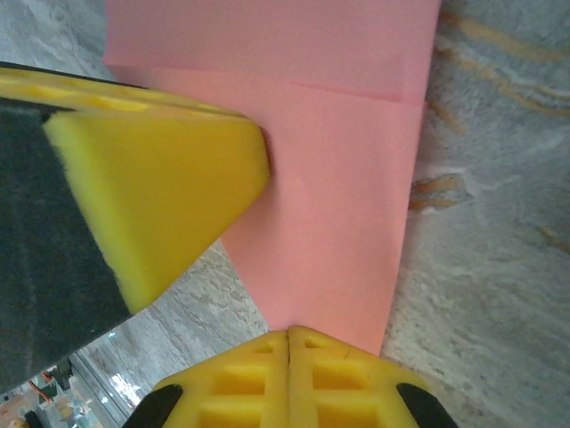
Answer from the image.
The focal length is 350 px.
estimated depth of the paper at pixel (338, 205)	0.071 m
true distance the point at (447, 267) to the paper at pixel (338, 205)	0.023 m
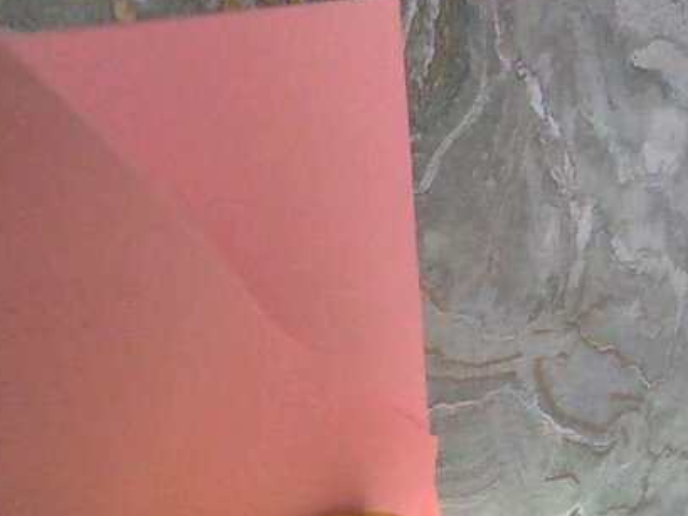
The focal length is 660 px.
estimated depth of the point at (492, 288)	0.107 m
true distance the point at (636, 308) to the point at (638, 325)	0.005 m
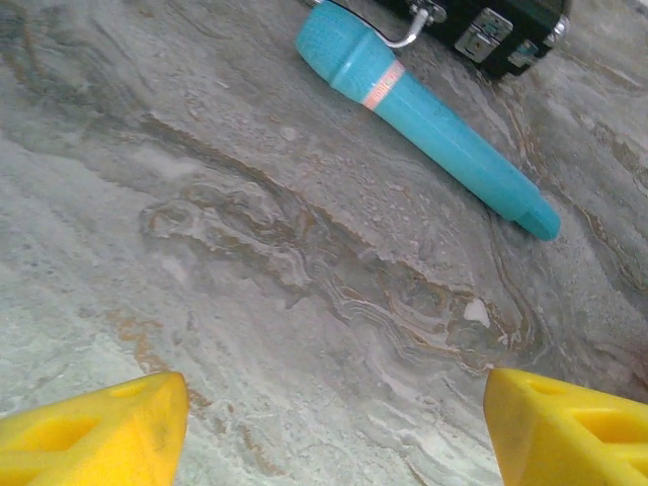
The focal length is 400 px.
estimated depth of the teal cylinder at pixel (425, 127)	0.269 m
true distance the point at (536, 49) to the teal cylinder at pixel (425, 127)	0.122 m
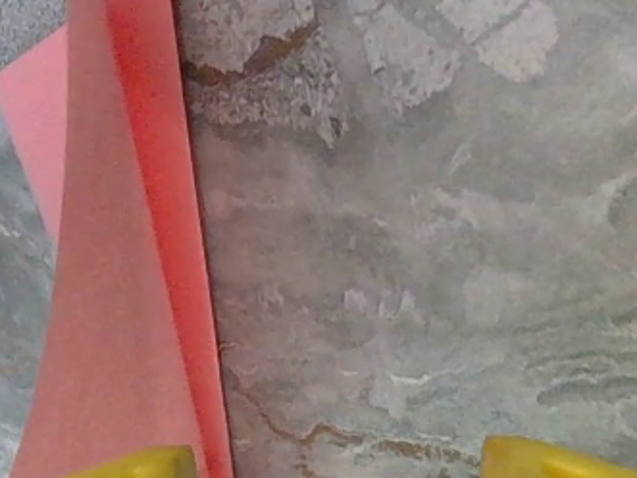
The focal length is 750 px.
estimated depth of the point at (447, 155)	0.108 m
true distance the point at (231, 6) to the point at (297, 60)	0.017 m
